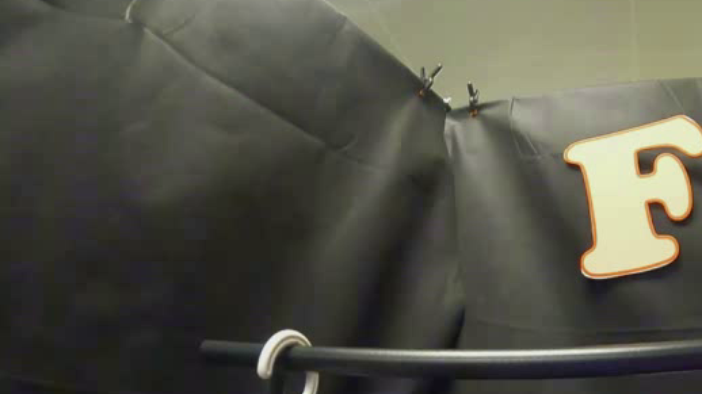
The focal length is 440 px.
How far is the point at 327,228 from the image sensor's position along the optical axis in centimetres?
54.6

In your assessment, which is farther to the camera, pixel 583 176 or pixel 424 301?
pixel 583 176

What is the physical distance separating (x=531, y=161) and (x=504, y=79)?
1.223 ft

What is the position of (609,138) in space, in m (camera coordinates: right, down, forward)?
(0.457, -0.142, 0.688)

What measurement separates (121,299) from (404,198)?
48.6 cm

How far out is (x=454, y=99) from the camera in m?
1.062

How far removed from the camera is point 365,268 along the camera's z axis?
0.563 meters

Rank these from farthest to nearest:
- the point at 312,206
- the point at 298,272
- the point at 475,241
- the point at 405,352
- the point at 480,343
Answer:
the point at 475,241 > the point at 480,343 > the point at 312,206 > the point at 298,272 > the point at 405,352

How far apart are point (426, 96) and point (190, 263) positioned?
700 mm

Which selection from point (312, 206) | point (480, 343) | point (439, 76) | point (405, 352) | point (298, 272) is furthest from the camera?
point (439, 76)

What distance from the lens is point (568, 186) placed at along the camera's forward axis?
699mm

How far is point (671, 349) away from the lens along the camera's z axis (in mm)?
146

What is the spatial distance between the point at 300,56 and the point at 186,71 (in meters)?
0.220

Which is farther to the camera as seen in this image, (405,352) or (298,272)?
(298,272)

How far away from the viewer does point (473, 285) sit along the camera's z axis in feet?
2.253

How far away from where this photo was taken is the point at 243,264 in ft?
1.416

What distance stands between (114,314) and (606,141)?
0.789m

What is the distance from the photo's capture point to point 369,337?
51.2 cm

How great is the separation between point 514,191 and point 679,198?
304 millimetres

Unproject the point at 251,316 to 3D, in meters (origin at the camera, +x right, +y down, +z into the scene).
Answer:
(-0.104, 0.128, 0.411)

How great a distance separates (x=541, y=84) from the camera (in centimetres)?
97.0

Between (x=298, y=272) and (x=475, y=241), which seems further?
(x=475, y=241)

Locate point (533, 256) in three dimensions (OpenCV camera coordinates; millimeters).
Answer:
(298, 107, 659)
